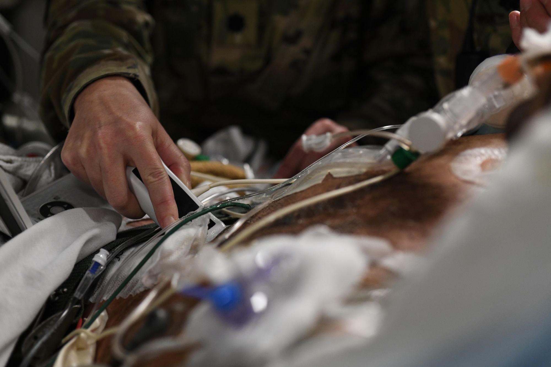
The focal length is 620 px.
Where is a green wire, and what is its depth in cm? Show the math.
Pixel: (152, 252)
Opposite edges: (82, 326), (234, 202)
Size in pixels = sqrt((234 - 82)^2 + (326 - 202)^2) = 196 px
True size: about 22.0 cm
Depth = focal length * true size / size in pixels = 620 * 22.0 / 196 = 69.6 cm
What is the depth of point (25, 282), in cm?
65.9
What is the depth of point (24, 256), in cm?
67.7
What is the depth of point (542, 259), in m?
0.474
